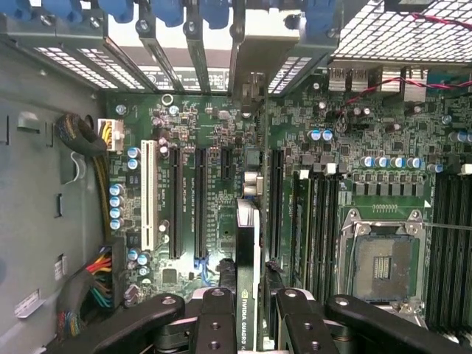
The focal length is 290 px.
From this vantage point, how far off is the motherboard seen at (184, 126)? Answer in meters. The motherboard seen at (184, 126) sits about 0.235 m away.
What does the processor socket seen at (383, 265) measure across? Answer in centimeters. About 7.7 cm across.
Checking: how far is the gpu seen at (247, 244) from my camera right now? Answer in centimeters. 13.1 cm or so.
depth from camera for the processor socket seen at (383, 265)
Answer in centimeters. The depth is 25.0 cm.
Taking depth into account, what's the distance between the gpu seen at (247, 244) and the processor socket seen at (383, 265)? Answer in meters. Close to 0.177 m.
